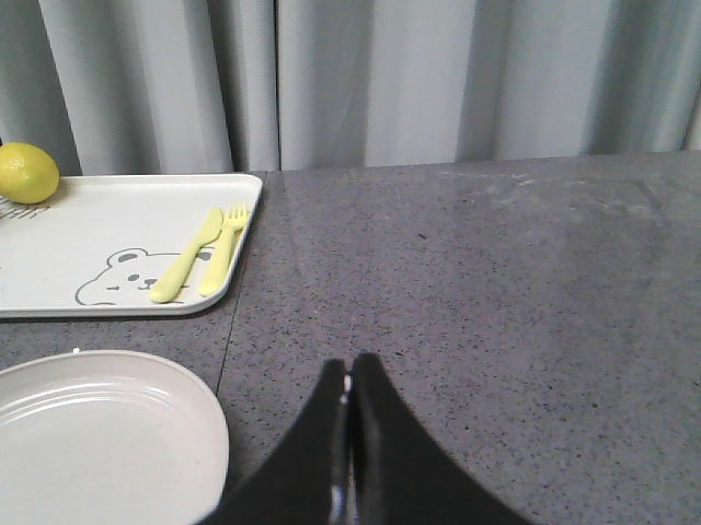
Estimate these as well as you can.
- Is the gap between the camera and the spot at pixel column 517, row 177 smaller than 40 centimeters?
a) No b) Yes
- a)
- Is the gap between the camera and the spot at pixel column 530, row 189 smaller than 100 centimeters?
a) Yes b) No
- a)
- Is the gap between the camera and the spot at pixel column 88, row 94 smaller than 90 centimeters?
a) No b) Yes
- b)
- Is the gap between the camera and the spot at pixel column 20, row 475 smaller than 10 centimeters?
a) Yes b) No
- b)
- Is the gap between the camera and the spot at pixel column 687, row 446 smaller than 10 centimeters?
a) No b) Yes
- a)
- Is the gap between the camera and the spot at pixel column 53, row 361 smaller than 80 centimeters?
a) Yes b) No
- a)
